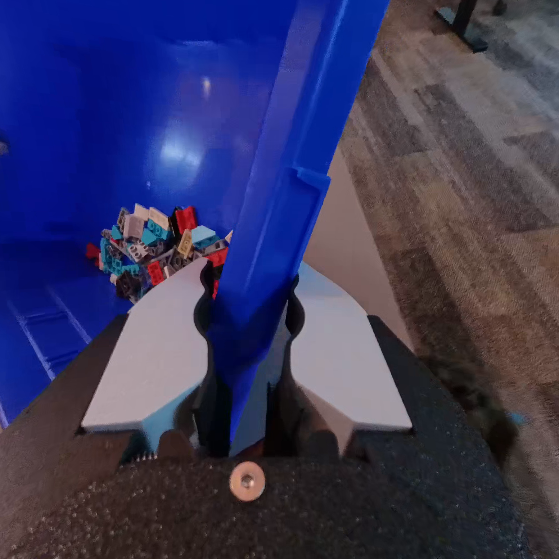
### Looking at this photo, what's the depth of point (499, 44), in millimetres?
About 1775 mm

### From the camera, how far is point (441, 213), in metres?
About 1.199 m

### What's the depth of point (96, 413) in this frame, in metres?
About 0.060 m

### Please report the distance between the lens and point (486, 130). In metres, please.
About 1.421 m

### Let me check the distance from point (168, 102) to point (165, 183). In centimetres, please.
About 5.1 cm

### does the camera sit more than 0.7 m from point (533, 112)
Yes

